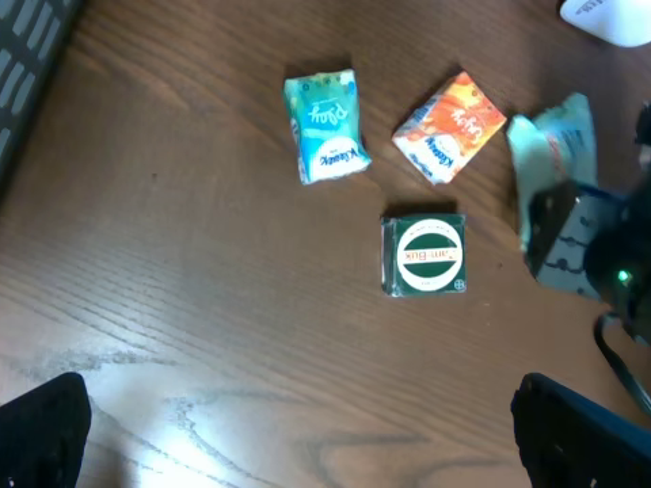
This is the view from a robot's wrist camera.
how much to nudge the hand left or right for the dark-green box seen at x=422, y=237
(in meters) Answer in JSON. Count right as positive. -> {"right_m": 0.096}
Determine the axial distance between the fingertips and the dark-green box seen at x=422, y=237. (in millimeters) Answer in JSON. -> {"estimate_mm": 238}
